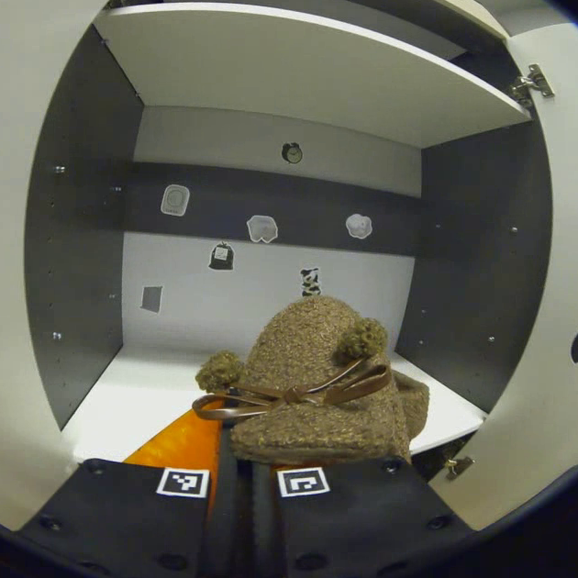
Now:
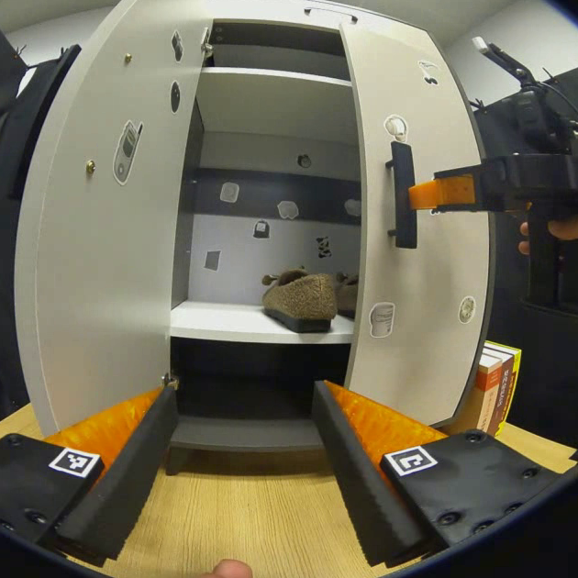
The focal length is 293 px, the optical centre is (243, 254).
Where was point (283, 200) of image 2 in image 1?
[257, 214]
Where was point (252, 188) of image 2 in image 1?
[212, 195]
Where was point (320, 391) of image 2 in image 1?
moved
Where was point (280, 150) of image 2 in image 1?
[257, 134]
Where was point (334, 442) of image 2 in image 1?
on the gripper
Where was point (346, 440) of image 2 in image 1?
on the gripper
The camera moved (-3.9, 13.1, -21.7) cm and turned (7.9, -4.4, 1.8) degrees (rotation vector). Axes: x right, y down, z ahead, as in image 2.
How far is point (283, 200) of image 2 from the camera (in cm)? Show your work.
In image 1: (257, 214)
Lens distortion: too large to triangulate
Depth by eye ≈ 65.9 cm
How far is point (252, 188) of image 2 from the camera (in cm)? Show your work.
In image 1: (212, 195)
Lens distortion: too large to triangulate
Depth by eye ≈ 65.6 cm
